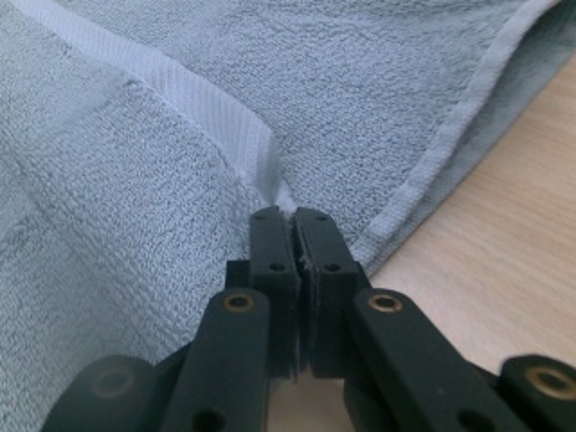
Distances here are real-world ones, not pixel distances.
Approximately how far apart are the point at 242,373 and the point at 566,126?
129 mm

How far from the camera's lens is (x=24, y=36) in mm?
203

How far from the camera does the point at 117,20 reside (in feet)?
0.667

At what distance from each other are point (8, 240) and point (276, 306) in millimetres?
121

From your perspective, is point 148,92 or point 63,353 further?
point 148,92

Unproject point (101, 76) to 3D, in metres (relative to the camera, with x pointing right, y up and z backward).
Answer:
(-0.087, 0.065, -0.175)

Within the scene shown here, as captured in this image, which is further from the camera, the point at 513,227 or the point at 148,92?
the point at 148,92

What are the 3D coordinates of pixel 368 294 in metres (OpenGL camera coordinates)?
(0.014, -0.014, -0.072)

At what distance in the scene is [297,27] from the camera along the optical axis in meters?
0.165

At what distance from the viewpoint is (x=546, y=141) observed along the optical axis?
12.7 centimetres

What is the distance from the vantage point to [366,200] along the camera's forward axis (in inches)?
4.22

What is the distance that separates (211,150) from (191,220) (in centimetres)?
2.9

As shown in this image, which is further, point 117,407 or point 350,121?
point 350,121

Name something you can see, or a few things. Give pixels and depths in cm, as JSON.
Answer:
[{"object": "towel", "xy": [96, 180], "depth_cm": 14.2}]

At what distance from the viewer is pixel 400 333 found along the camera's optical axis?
0.203 feet

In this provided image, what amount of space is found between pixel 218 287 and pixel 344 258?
0.123ft

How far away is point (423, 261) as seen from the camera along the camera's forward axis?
0.116m

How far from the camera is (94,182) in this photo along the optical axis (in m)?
0.142
